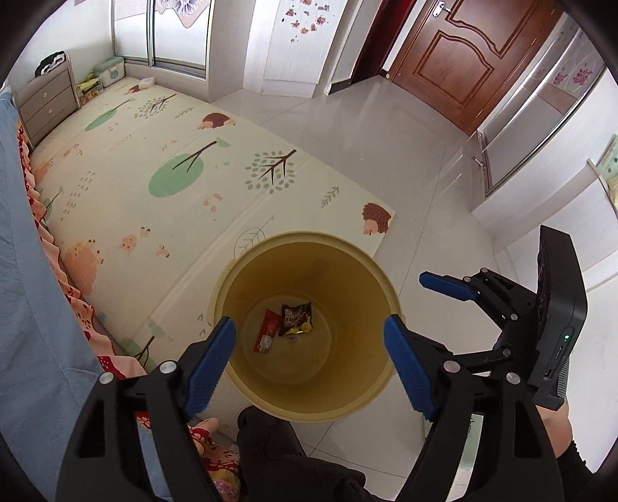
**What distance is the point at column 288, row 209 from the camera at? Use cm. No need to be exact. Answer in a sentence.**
From the lens, the point at column 288, row 209 is about 71 cm away.

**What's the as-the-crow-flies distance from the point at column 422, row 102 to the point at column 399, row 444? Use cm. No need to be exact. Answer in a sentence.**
The point at column 399, row 444 lies at a distance from the point at column 422, row 102 of about 229 cm.

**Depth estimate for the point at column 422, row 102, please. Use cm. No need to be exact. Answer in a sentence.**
The camera sees the point at column 422, row 102 at a depth of 157 cm.

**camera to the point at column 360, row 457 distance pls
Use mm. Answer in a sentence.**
The z-distance from the camera to the point at column 360, row 457 is 470 mm.

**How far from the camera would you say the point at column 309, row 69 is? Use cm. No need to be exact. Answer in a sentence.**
The point at column 309, row 69 sits 89 cm from the camera.

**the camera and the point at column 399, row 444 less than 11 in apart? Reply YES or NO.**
NO

